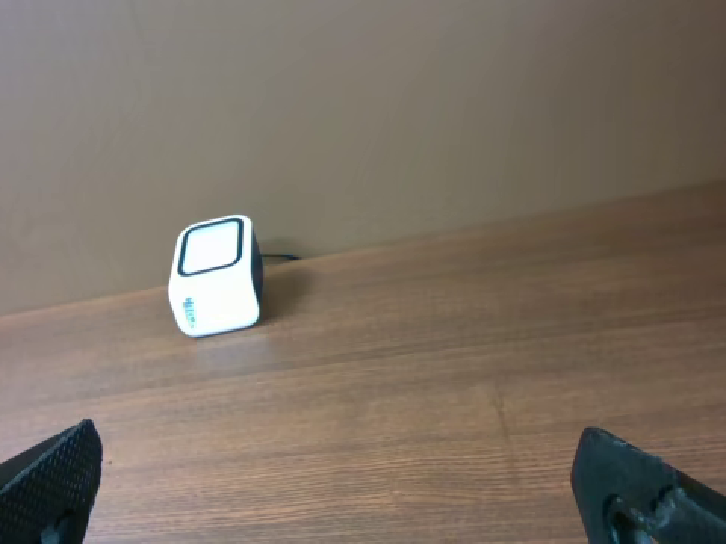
The spot at <148, 262> and the spot at <56, 95> differ in depth, and the closer of them is the spot at <56, 95>.
The depth of the spot at <723, 64> is 53.5cm.
The scene depth at the spot at <655, 212> is 56.0cm.
Looking through the camera, the spot at <291, 328> is about 49.1cm away.
